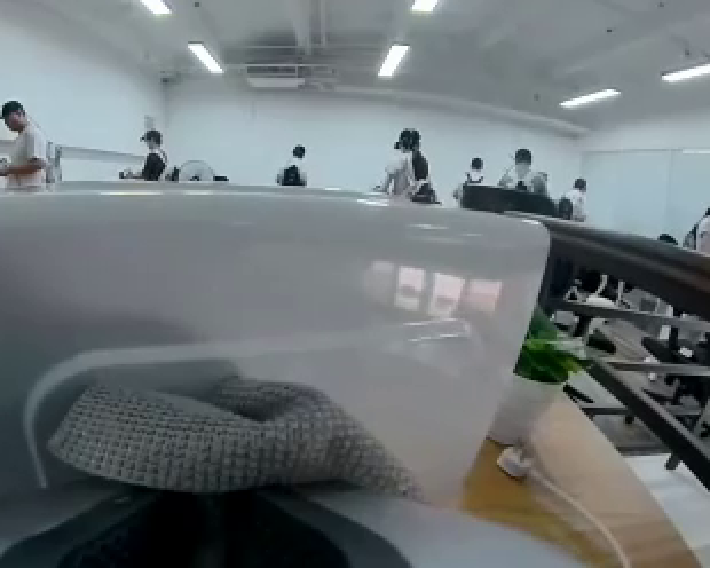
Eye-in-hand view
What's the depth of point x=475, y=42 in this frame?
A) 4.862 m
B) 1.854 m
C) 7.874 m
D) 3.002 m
A
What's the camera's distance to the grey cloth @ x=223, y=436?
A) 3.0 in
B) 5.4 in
A
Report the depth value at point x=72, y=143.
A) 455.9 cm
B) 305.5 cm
B
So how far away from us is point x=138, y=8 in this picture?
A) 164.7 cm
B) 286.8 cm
B
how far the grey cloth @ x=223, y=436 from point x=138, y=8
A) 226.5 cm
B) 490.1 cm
B
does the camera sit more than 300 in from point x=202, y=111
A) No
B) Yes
A
